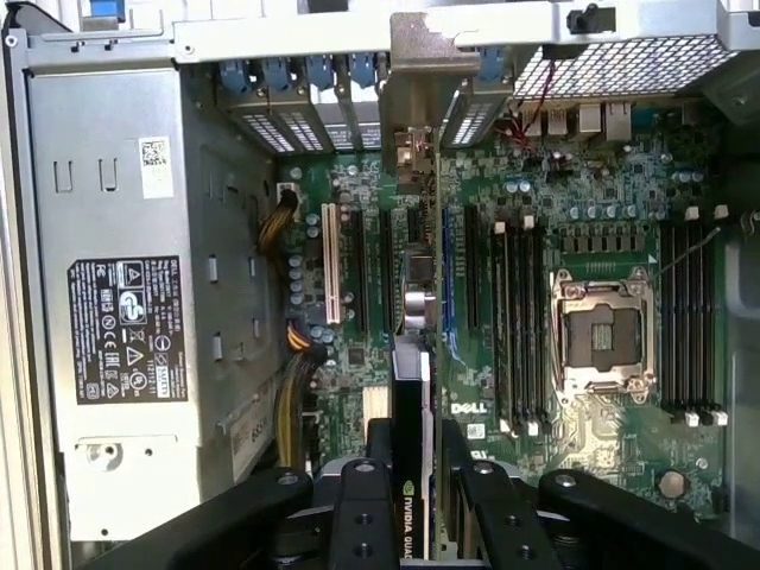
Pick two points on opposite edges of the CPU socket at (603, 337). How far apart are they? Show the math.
True span ≈ 8.2 cm
Edges: (601, 281), (605, 393)
Span in pixels = √((605 - 601)² + (393 - 281)²) = 112 px
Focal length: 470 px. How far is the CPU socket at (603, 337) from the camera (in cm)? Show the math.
Depth = focal length · true span / span in pixels = 470 · 8.2 / 112 = 34.4 cm
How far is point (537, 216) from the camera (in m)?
0.34
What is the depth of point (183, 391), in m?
0.21
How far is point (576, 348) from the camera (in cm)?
34.4
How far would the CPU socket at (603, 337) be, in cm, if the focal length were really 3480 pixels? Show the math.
Depth = focal length · true span / span in pixels = 3480 · 8.2 / 112 = 254.8 cm
